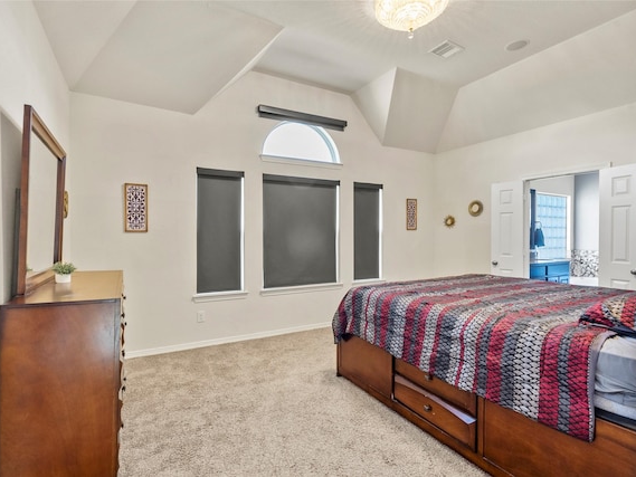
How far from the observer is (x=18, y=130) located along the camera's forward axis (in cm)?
165

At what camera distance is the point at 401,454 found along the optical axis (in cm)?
201

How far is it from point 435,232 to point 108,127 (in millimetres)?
4683

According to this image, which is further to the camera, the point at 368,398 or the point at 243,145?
the point at 243,145

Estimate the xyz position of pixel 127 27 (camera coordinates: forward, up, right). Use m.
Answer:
(2.71, 1.64, -1.48)

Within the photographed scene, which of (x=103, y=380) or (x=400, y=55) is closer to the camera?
(x=103, y=380)

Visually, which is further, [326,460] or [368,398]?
[368,398]

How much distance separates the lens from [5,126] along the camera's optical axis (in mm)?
1493

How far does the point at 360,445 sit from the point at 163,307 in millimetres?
2497

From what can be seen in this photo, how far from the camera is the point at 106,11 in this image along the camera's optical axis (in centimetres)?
234

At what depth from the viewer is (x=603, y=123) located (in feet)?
12.8

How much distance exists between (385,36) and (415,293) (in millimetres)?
2454

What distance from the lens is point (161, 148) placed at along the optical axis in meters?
3.65

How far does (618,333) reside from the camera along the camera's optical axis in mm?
1593

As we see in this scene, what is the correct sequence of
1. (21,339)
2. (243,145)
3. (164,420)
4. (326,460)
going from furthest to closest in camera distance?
1. (243,145)
2. (164,420)
3. (326,460)
4. (21,339)

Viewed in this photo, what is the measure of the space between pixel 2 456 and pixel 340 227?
3.93 meters

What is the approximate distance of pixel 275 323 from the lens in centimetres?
435

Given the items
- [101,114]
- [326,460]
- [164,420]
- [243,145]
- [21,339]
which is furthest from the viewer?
[243,145]

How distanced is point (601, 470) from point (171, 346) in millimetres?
3502

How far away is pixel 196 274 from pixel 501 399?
3.09m

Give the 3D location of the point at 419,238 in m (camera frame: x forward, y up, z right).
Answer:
(5.61, 0.00, 1.59)

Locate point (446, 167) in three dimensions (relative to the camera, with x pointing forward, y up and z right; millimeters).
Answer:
(5599, 1118, 2000)

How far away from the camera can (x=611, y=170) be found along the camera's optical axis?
3693 millimetres
